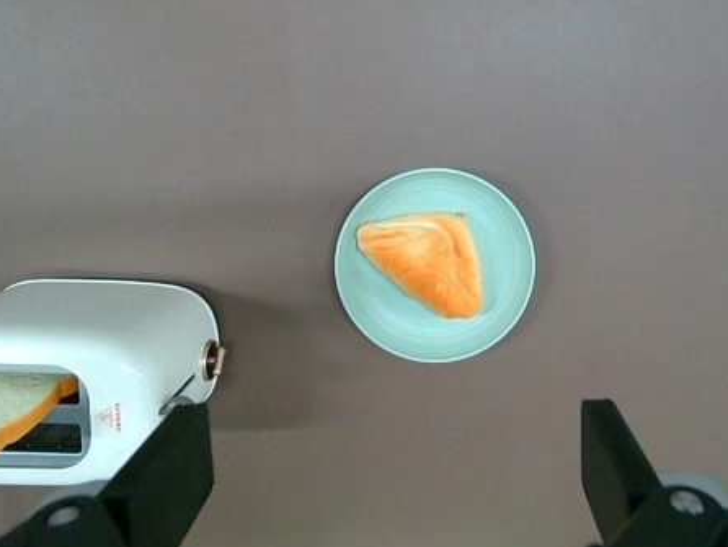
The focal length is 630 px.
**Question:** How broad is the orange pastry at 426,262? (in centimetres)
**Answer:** Around 9.4 cm.

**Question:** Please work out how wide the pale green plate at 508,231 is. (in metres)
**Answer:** Around 0.202 m.

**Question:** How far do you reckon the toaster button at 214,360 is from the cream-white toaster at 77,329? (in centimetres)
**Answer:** Around 13.9 cm.

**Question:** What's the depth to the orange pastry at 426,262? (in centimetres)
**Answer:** Around 60.6 cm.

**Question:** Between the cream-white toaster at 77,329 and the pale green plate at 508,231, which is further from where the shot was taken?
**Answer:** The pale green plate.

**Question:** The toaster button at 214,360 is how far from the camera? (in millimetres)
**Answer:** Around 620 mm.

